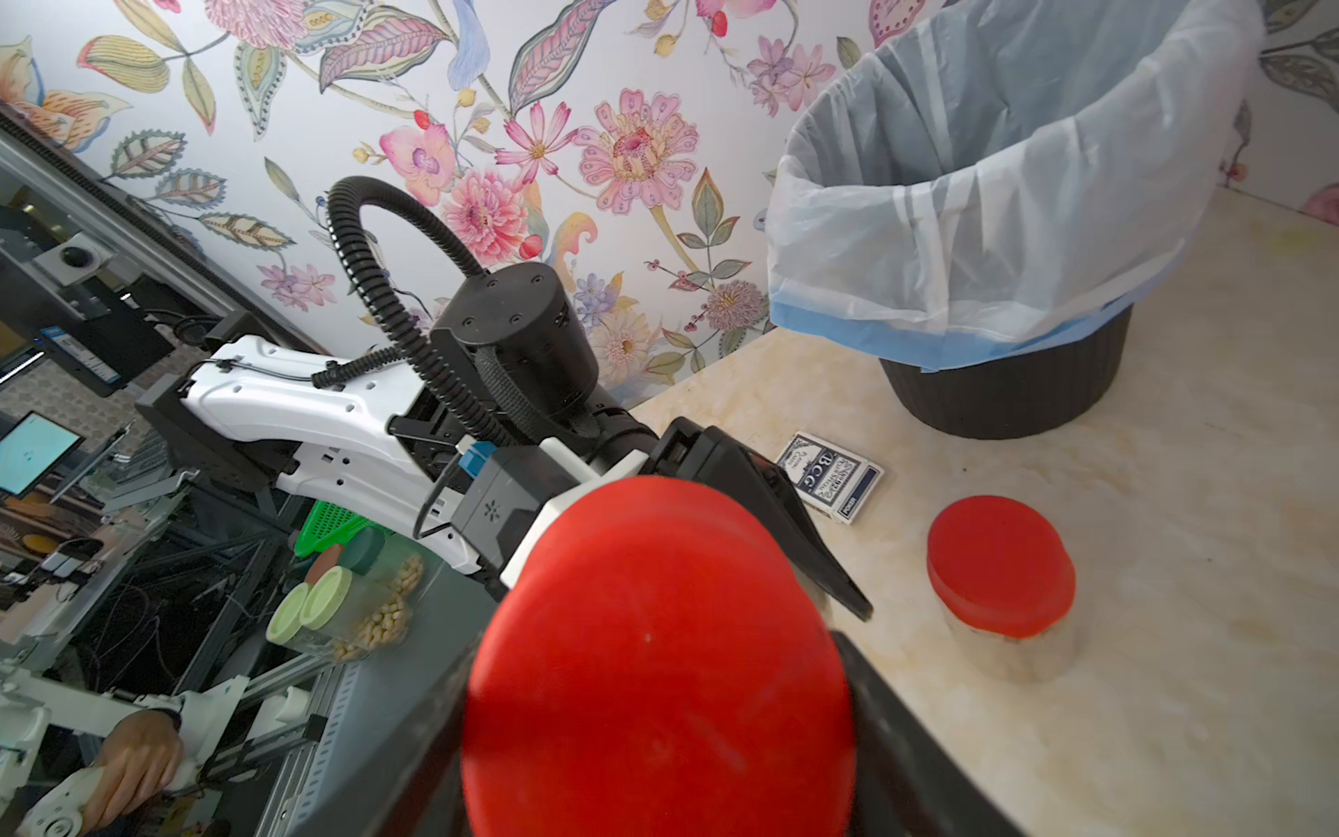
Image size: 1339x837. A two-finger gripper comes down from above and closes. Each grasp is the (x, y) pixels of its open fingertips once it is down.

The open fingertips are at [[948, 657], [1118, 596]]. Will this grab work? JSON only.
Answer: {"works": false, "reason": "slips"}

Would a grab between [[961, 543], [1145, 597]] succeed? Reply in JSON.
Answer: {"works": false, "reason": "finger_hits_object"}

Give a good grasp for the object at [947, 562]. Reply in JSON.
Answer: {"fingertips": [[914, 577], [1096, 573]]}

